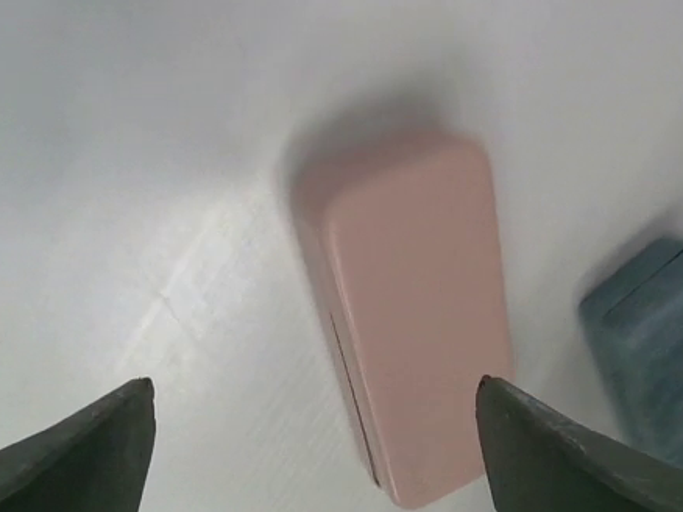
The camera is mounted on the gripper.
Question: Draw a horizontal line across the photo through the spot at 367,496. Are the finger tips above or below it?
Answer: Above

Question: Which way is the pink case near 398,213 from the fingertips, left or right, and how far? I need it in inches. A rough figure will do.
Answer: Right by 1 in

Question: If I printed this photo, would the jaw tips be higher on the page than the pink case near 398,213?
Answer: No

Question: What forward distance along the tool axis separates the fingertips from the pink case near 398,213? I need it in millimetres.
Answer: 81 mm

